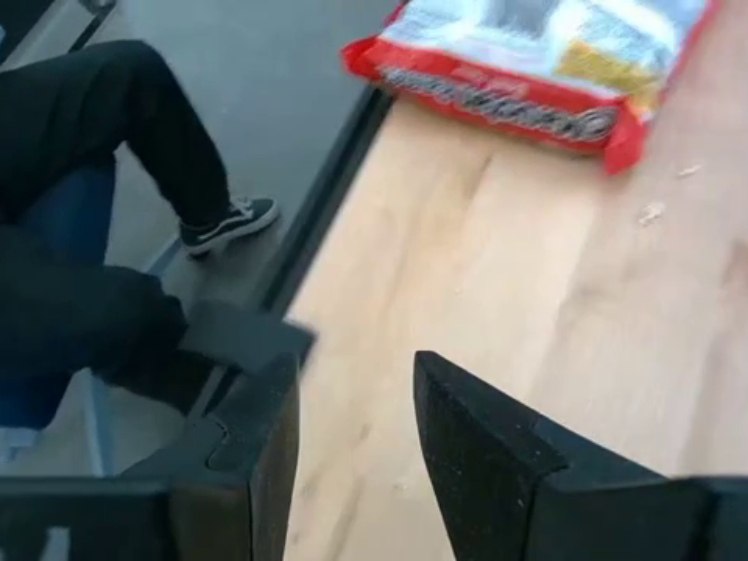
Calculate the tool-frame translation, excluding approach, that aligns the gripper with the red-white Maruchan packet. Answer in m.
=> right 0.082 m, then up 0.065 m
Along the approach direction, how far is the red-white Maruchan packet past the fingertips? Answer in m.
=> around 0.115 m
